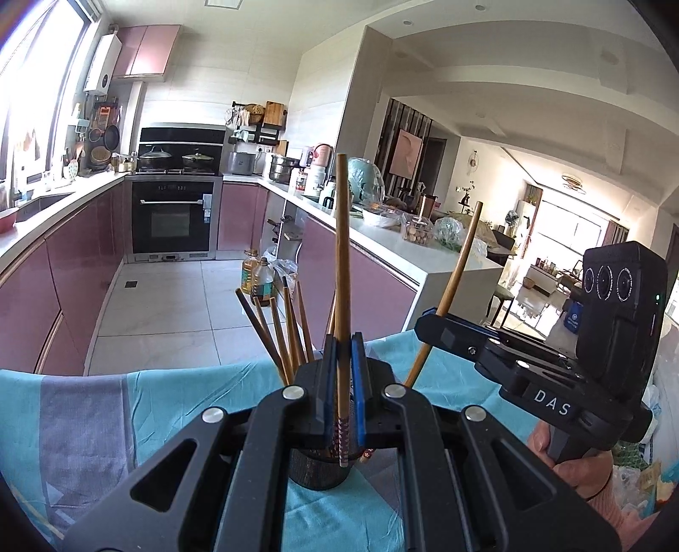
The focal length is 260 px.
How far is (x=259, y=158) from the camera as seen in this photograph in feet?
7.988

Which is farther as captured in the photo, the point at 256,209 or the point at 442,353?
the point at 256,209

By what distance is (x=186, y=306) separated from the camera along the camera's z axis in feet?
5.080

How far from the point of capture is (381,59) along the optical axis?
1.472 meters

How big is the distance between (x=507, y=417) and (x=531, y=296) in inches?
171.37

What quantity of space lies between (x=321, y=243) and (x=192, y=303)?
1066mm

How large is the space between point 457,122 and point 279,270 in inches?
157.73

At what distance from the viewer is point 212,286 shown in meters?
1.852

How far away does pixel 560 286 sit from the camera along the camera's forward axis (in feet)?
11.909

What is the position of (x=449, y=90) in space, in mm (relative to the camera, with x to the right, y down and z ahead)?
(1177, -2023, 2154)

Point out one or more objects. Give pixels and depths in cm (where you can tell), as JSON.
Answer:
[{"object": "brown chopstick", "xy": [342, 255], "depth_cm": 12.0}, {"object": "black mesh holder", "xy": [315, 471]}]

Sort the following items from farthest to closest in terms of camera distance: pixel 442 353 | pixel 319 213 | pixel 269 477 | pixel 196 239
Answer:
1. pixel 196 239
2. pixel 319 213
3. pixel 442 353
4. pixel 269 477

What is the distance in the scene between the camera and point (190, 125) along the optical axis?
1.874 meters

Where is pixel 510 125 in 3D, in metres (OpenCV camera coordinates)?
(2.420, -2.140, 2.713)

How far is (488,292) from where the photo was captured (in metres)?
1.019

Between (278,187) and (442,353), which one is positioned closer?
(442,353)

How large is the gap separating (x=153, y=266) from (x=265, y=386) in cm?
217.6

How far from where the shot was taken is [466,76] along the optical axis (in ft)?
5.708
